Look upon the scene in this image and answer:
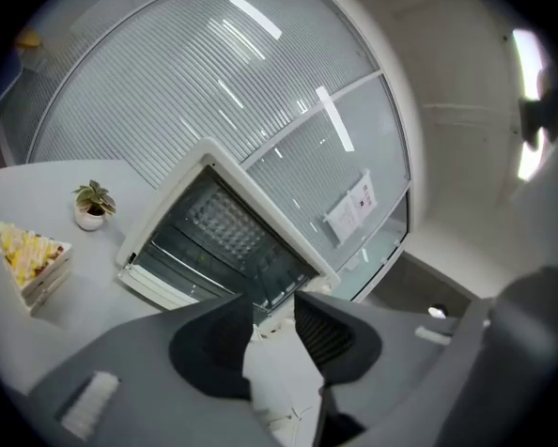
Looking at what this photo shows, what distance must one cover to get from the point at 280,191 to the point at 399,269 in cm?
331.2

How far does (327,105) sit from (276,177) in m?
0.484

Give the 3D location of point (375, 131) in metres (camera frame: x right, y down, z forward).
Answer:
(0.677, -0.648, 0.780)

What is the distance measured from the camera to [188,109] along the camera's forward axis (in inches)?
15.90

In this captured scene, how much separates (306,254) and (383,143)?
3.798 ft

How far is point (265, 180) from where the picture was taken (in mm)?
635

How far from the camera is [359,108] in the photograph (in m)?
0.673

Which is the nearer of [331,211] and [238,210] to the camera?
[238,210]

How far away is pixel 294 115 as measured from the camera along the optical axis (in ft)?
1.845

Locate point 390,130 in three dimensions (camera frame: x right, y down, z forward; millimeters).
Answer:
(891, -745, 839)

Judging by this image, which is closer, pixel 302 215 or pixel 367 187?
pixel 302 215

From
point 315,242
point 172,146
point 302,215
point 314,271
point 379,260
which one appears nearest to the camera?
point 314,271

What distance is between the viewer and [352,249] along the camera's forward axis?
1.112 m

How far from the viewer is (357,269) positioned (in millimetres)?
1651

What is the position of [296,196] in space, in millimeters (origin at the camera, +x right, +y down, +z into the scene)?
(91, -140, 729)

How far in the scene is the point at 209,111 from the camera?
0.440 meters

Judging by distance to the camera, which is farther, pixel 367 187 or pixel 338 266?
pixel 338 266

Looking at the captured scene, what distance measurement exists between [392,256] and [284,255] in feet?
6.691

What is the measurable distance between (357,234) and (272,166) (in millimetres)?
864

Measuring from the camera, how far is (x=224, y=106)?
0.452m

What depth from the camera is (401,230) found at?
1.702m

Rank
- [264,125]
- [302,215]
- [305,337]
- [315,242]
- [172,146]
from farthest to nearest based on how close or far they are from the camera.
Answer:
1. [315,242]
2. [302,215]
3. [264,125]
4. [172,146]
5. [305,337]

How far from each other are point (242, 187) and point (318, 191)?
0.662 meters
